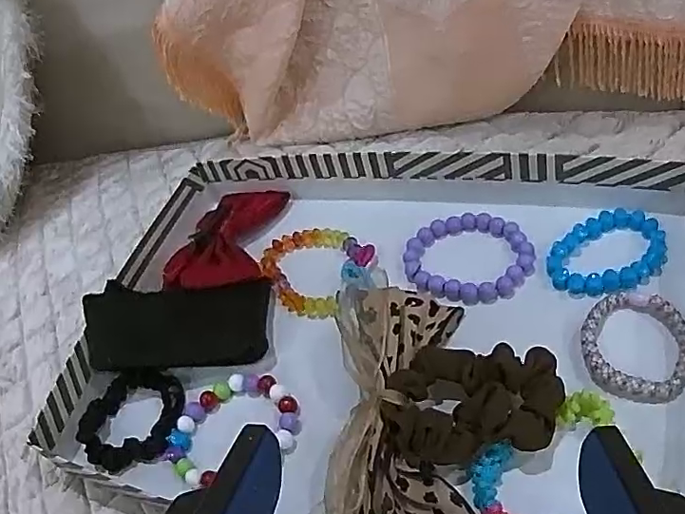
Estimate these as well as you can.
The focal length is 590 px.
The way the brown scrunchie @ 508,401 must go, vertically in the frame, to land at the tray @ 376,195 is up.
If the robot picked up the brown scrunchie, it would carry it to the tray @ 376,195 by moving it to the left in the frame.
Along the camera's depth axis, the tray @ 376,195 relative to the brown scrunchie is farther.
